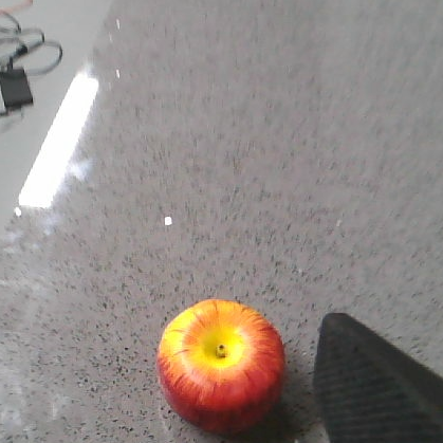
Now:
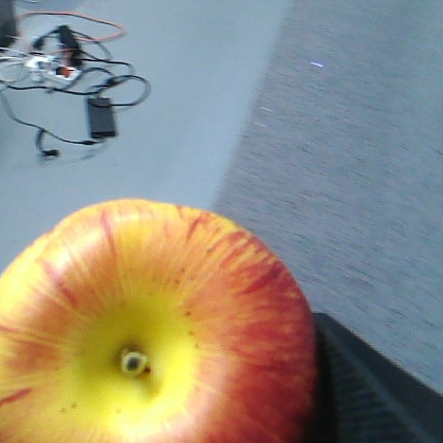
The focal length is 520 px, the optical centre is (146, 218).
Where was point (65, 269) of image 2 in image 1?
moved
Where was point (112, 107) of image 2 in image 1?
[26, 77]
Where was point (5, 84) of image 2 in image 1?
out of view
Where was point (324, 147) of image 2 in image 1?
[168, 52]
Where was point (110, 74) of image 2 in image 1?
[21, 43]
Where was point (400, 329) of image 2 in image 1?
[232, 210]
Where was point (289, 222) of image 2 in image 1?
[127, 128]
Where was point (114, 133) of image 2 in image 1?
[30, 102]
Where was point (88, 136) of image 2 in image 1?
[3, 109]
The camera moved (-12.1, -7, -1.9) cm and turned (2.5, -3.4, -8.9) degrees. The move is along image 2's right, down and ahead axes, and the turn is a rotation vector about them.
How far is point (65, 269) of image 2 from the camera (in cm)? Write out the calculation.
In image 1: it moved, so can't triangulate
Estimated depth ≈ 10.4 cm
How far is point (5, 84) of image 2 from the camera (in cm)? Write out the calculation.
In image 1: out of view, so can't triangulate
Estimated depth ≈ 212.9 cm
